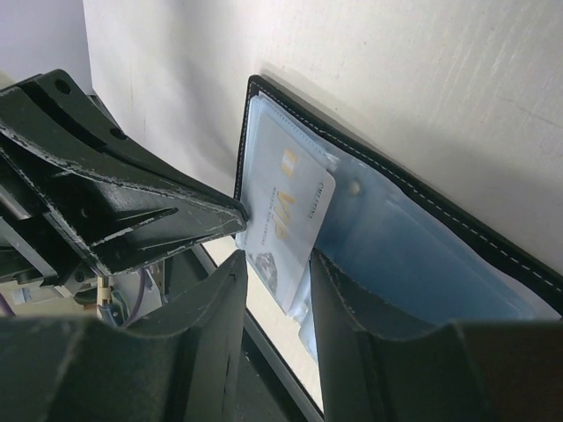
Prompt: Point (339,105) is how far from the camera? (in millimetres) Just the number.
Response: 136

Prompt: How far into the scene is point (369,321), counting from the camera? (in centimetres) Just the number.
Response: 7.4

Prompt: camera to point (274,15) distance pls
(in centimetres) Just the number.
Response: 15.5

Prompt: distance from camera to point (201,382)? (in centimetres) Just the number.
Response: 7.0

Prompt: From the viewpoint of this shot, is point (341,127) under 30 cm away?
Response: yes

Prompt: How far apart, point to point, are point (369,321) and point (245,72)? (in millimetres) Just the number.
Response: 151

